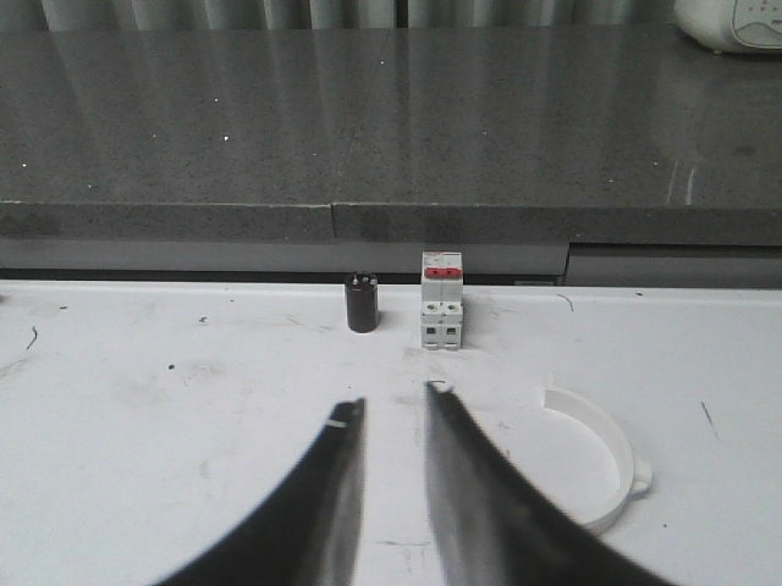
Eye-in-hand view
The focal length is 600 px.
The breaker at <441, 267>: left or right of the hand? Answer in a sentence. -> To grasp the breaker at <441, 267>, the jaws have to slide right.
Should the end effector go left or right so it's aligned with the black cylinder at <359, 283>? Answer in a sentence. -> To line up with the black cylinder at <359, 283>, the gripper must shift left.
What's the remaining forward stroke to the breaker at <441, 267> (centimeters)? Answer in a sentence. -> The forward offset of the breaker at <441, 267> from the gripper's fingertips along the tool axis is 38.3 centimeters.
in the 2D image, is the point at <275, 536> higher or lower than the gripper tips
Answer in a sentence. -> In the 2D image, the point at <275, 536> appears lower than the gripper tips.
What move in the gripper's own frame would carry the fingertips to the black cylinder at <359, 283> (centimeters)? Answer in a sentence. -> Measured from the fingertips in the gripper frame, the black cylinder at <359, 283> lies 3.0 centimeters to the left, 11.9 centimeters down and 39.7 centimeters forward.
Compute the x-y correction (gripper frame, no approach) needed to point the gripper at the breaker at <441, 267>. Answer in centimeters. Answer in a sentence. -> The sideways and vertical offset from the gripper's axis to the breaker at <441, 267> is 4.0 centimeters to the right and 9.9 centimeters down.
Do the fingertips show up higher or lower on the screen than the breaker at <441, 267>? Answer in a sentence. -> The fingertips are lower in the picture.
